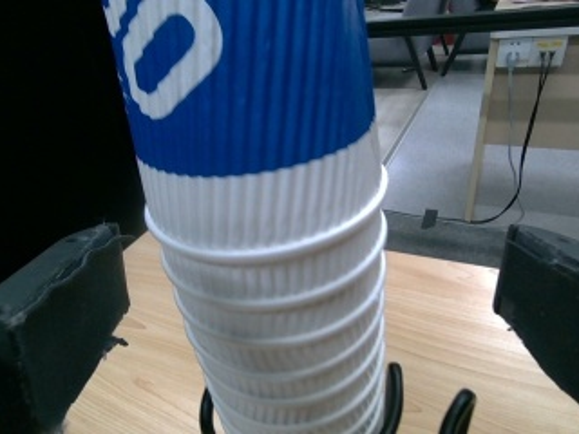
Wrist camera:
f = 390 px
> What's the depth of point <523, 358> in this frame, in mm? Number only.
328
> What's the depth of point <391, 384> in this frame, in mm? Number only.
194
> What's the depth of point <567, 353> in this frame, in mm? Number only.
74
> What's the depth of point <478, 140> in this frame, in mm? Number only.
1410
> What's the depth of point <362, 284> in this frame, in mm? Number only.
119
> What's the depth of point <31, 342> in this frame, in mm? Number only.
61
